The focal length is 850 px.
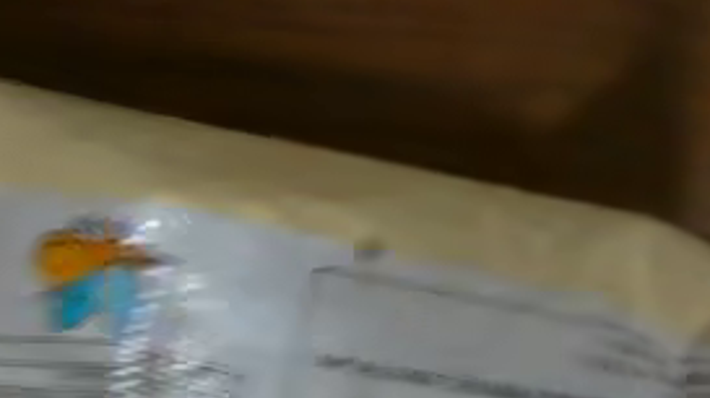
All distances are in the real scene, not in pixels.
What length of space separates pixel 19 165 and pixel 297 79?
5.2cm

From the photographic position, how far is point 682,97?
16.0cm

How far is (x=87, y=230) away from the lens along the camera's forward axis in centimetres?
10.1

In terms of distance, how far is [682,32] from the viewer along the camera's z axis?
0.522 feet

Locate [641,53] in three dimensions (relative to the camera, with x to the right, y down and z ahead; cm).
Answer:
(4.9, -2.5, 15.7)

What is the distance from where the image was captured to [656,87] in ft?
0.521

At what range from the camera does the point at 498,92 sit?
0.490 feet

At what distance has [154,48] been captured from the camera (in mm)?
131

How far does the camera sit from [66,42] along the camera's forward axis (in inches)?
5.00

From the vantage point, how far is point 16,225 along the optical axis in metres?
0.100

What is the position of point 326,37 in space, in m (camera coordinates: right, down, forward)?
(-0.005, -0.025, 0.139)

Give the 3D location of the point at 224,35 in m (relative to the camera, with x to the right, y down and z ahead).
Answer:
(-0.021, -0.025, 0.134)

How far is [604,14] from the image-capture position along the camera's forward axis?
6.06 inches
